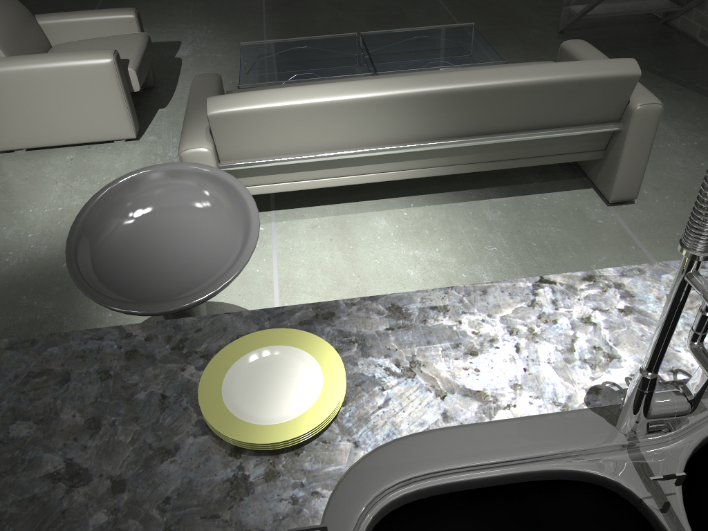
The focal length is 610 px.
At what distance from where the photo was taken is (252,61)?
3.97m

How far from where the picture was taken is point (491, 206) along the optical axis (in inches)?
119

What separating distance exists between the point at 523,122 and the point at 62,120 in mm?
2586

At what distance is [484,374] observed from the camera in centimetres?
93

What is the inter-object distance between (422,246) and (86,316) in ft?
4.82

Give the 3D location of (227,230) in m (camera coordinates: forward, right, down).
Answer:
(1.54, -0.32, -0.09)

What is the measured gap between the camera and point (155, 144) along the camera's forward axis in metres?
3.69

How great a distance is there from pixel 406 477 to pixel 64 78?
11.0 ft

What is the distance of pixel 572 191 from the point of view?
310cm

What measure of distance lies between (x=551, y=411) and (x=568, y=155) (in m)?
2.28

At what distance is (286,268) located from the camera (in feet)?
8.90

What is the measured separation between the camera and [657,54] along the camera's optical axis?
4446 millimetres

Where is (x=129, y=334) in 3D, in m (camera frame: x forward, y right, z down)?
(1.03, -0.38, 0.12)

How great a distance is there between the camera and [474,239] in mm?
2817

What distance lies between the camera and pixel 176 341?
1017 mm

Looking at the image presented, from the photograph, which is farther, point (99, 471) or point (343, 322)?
point (343, 322)

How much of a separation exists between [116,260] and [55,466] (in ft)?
2.36

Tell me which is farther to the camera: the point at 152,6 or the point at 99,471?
the point at 152,6

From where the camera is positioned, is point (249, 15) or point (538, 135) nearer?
point (538, 135)

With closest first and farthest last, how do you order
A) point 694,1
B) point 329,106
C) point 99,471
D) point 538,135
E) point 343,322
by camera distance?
point 99,471 → point 343,322 → point 329,106 → point 538,135 → point 694,1

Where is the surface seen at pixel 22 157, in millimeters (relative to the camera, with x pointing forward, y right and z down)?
(3630, -1963, -641)

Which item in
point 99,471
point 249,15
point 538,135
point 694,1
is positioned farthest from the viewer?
point 249,15

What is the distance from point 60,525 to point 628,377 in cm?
81
